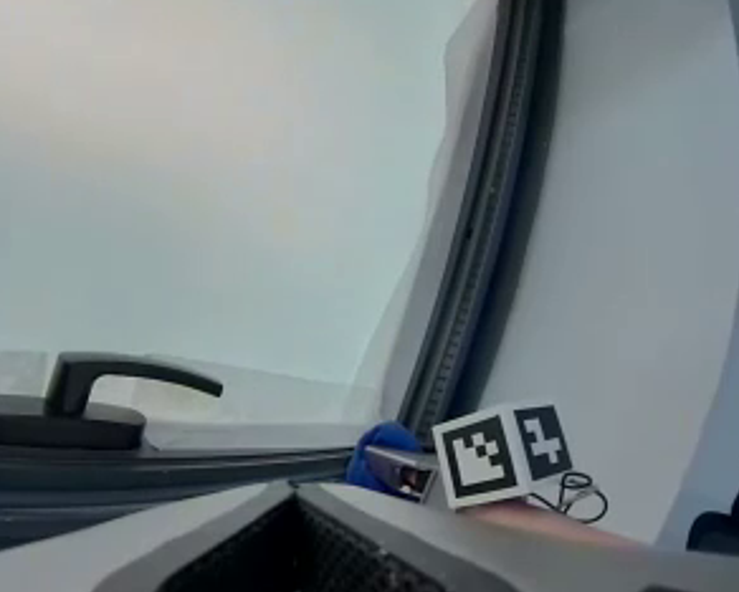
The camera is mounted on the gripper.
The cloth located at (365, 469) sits 388 mm from the camera.
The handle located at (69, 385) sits 188 mm from the camera.
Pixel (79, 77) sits 177 mm from the camera.
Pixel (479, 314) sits 487 mm from the camera.
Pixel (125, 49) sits 193 mm from the camera.
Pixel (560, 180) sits 493 mm from the camera.
